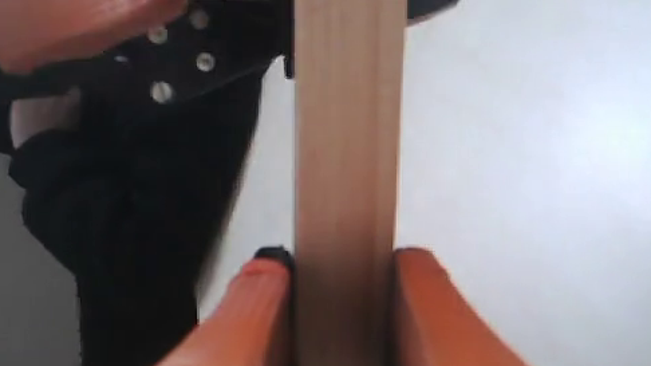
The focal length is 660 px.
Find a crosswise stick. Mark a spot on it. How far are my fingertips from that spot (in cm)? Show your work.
Where the fingertips would meet: at (344, 294), depth ~ 12.0 cm
Crosswise stick: at (351, 26), depth ~ 10.5 cm
Forward = object depth - fingertip depth = 10.5 - 12.0 = -1.5 cm
Right of the fingertips ~ 0.1 cm
Down from the fingertips ~ -4.7 cm
Total distance = sqrt(forward**2 + right**2 + down**2) = sqrt((-1.5)**2 + 0.1**2 + (-4.7)**2) = 4.9 cm
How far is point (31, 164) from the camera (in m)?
0.660
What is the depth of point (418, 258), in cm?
11.3
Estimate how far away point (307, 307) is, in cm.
9.2
